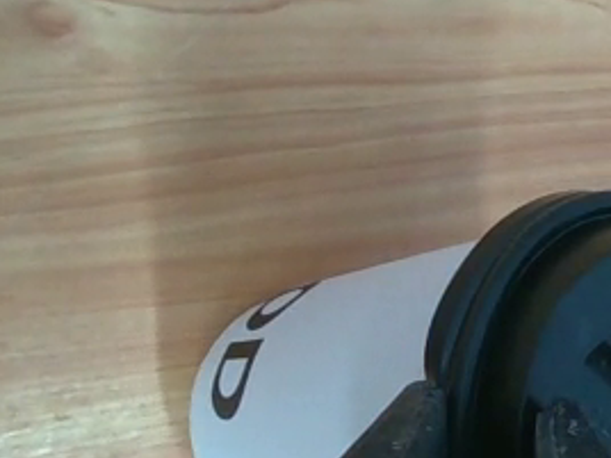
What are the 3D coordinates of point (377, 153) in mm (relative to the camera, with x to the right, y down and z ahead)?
(20, -20, 264)

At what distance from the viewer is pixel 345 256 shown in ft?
0.87

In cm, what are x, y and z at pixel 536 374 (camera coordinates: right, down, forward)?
(3.5, 2.2, 14.3)

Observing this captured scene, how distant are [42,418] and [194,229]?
0.183 feet

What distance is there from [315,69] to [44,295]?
0.274 ft

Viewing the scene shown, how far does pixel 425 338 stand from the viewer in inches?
6.58

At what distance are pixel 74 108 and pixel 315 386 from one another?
0.09 metres

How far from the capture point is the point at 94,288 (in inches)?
9.55

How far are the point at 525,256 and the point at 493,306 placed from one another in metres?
0.01

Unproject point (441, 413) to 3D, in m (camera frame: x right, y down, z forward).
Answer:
(0.018, 0.025, 0.130)

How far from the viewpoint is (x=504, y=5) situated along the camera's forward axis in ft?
0.89

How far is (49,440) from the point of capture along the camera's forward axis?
244 millimetres

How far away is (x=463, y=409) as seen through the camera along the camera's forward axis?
5.70 inches

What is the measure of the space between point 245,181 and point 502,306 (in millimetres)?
114

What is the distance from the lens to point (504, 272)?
0.15 meters

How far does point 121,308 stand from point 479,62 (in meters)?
0.11

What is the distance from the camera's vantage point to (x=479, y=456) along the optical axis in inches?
5.66

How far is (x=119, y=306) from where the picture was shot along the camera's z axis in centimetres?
24.5
